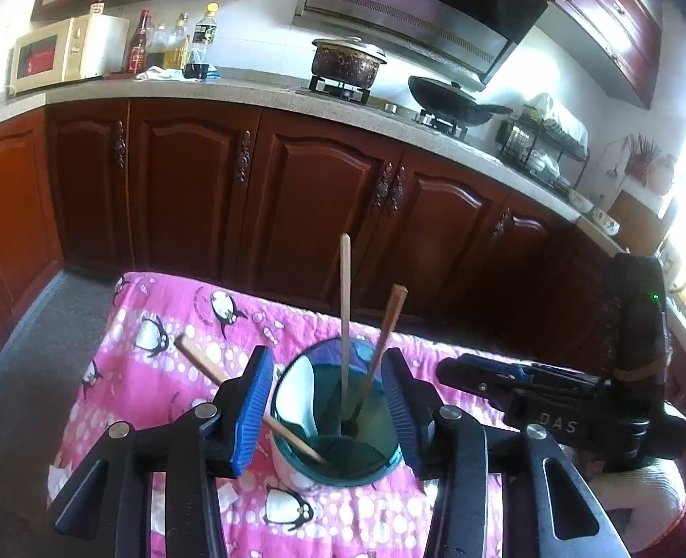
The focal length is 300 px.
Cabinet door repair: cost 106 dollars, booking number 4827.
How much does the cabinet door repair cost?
The cabinet door repair costs 106 dollars.
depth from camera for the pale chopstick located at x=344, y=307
approx. 239 millimeters
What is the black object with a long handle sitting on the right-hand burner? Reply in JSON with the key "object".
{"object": "wok"}
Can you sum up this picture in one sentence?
A gripper reaches toward a container of utensils on a pink penguin-patterned cloth in a kitchen with dark red-brown wooden cabinets.
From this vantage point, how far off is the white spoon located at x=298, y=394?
approx. 230 millimeters
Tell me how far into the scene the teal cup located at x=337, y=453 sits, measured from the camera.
approx. 226 millimeters
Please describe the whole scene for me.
The view is of a kitchen with glossy reddish-brown cabinets under a long curved counter, where a pot, a wok, bottles and a microwave stand. In front is a surface covered with a pink cloth printed with penguins and pale spots, holding a container with wooden sticks and a white spoon. Black gripper jaws with blue pads are in the foreground, and a second gripper marked DAS is at the right.
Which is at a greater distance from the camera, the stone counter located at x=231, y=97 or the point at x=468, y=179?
the point at x=468, y=179
